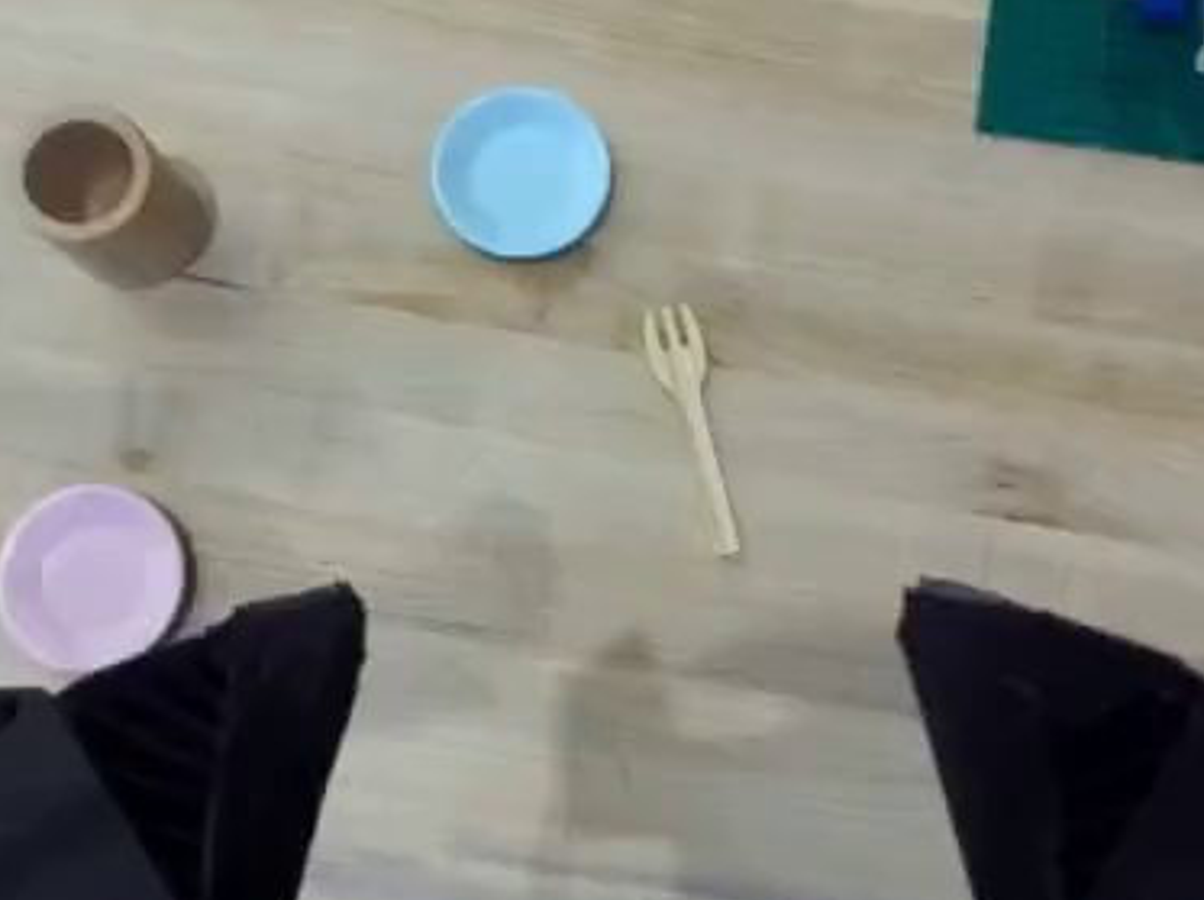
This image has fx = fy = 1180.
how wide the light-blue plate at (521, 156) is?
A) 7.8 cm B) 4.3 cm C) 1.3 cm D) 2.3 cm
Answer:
A
